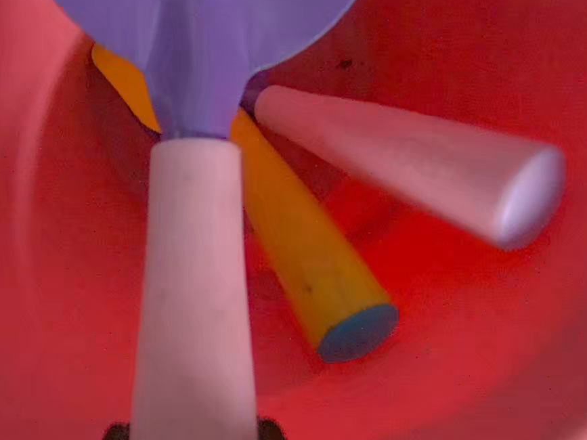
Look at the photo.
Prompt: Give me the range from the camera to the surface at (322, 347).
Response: It's 13 cm away.

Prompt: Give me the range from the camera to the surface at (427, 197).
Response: It's 13 cm away.

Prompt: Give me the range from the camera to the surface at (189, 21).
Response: It's 9 cm away.

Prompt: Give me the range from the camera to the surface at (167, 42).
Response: It's 9 cm away.

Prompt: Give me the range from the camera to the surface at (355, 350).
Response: It's 14 cm away.

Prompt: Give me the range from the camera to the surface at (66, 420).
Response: It's 11 cm away.

